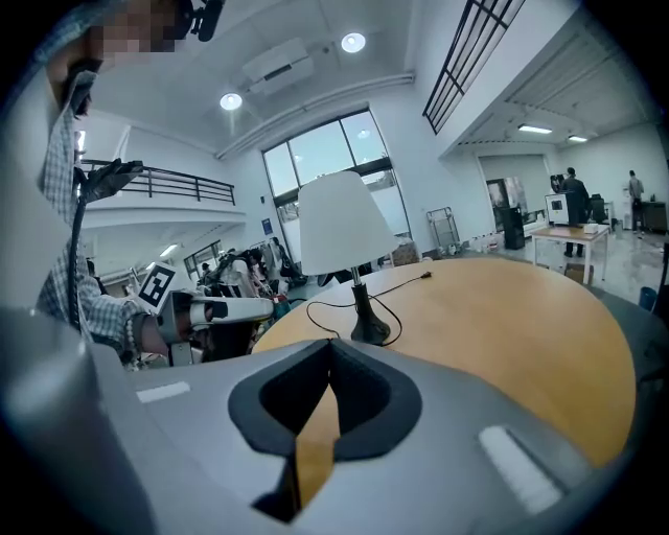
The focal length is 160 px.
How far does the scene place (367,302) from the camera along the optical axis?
1.103 feet

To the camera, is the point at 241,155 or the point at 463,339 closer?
the point at 463,339

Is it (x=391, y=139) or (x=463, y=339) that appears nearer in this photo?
(x=463, y=339)

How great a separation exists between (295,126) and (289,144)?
0.552 metres

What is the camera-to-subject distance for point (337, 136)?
348.2cm

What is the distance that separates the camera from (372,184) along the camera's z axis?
363.7cm

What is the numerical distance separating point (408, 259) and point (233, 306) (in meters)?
3.741

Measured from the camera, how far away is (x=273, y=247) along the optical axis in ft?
13.063

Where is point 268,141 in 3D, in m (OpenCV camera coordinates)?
(-1.787, -3.405, 3.597)

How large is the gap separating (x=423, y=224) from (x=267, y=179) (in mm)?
4260

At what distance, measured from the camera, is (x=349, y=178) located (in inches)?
10.51

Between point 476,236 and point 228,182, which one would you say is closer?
point 476,236

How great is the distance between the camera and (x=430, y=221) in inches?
126.11

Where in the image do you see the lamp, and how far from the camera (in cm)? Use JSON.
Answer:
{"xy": [351, 224], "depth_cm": 25.4}

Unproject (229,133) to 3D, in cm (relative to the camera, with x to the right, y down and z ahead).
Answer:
(-282.8, -358.4, 313.9)

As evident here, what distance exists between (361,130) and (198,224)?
473.6 cm

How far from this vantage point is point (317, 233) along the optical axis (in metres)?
0.269

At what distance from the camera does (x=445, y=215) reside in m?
3.053
